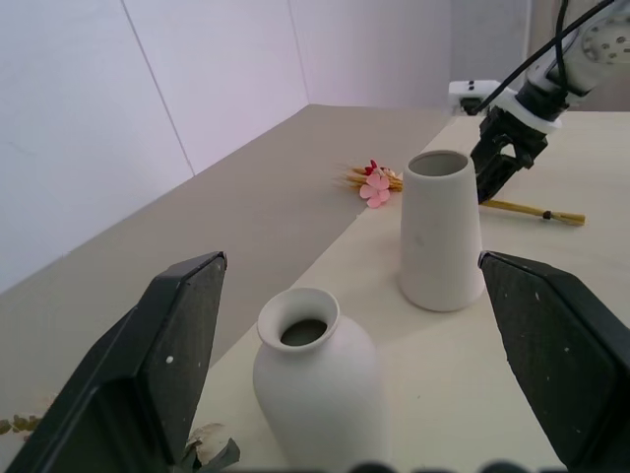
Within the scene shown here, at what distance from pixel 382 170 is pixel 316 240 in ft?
0.494

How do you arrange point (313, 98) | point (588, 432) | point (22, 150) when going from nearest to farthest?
point (588, 432) → point (22, 150) → point (313, 98)

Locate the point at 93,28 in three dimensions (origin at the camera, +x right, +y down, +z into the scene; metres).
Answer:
(-0.343, -0.324, 0.581)

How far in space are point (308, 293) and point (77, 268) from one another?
493mm

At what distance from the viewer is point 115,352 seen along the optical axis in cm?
6.1

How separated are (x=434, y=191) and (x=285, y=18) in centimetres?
76.7

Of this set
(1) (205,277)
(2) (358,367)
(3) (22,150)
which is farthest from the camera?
(3) (22,150)

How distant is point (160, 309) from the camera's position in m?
0.068

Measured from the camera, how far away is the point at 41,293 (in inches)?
21.20

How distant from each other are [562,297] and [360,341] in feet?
0.546

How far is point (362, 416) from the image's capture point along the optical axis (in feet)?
0.745

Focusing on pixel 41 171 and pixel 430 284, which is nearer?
pixel 430 284

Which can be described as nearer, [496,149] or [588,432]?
[588,432]

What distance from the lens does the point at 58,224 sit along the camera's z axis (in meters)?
0.594

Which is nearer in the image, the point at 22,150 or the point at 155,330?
the point at 155,330

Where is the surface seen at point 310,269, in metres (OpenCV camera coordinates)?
(-0.007, 0.037, 0.462)

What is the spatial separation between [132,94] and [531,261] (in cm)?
71.1

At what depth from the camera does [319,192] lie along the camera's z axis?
60.6 cm

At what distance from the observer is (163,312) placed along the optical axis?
0.221ft

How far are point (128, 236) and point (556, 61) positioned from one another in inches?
24.35

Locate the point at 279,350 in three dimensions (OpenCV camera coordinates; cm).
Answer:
(-1.9, 5.8, 20.1)

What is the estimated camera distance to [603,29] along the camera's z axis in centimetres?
32.9

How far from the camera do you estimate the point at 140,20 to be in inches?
24.92
